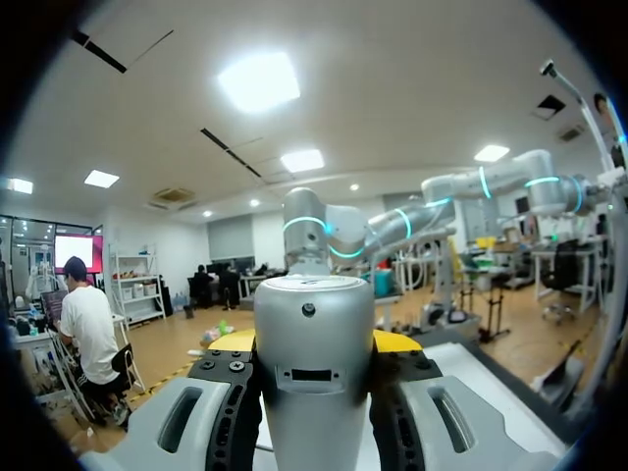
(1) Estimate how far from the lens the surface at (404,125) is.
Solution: approx. 2.3 meters
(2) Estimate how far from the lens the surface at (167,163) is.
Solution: approx. 2.2 meters
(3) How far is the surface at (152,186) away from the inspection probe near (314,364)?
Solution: approx. 4.2 meters
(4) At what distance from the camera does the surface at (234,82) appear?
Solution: approx. 1.3 meters
